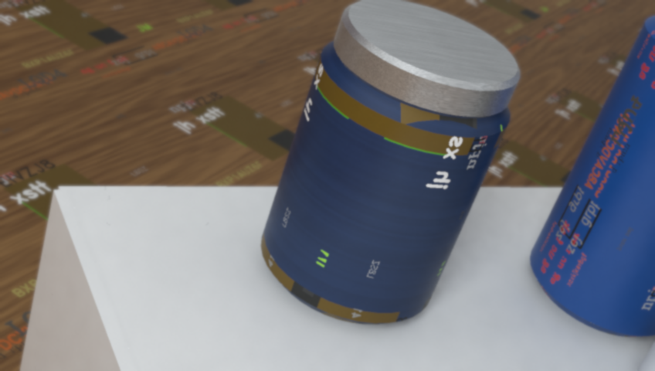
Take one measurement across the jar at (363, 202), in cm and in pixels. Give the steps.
Real size ≈ 13.2 cm
Opposite edges: (316, 310), (447, 14)
Size in pixels = √((447 − 316)² + (310 − 14)²) = 324 px
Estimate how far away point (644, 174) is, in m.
0.424
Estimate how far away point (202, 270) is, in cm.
41.6
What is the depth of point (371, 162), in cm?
37.2
